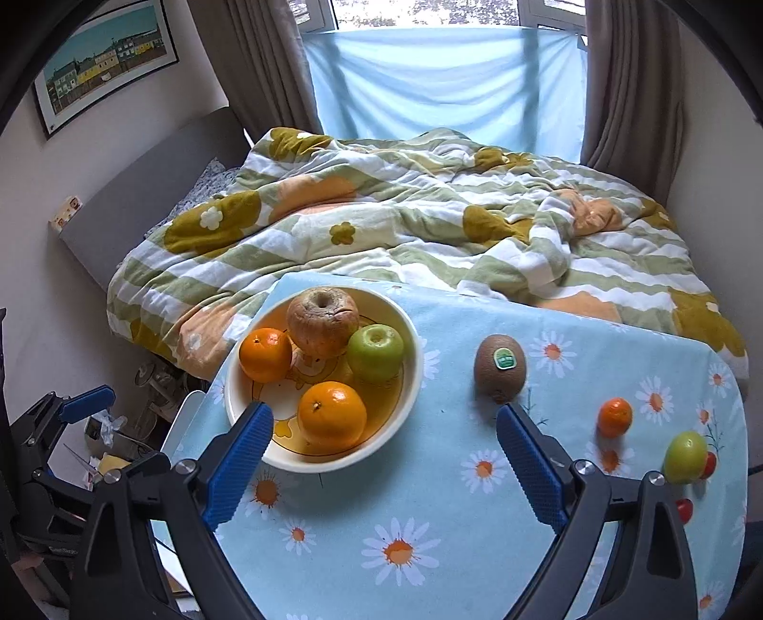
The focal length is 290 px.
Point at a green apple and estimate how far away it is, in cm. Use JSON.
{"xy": [376, 352], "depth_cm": 24.1}
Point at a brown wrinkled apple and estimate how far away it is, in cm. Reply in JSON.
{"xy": [323, 321], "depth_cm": 25.1}
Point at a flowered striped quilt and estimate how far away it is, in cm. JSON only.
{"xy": [429, 229], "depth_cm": 66.7}
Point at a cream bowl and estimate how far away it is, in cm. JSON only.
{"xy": [410, 382], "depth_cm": 24.2}
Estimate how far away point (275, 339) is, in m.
0.274
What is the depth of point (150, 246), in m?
0.672
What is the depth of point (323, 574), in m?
0.177
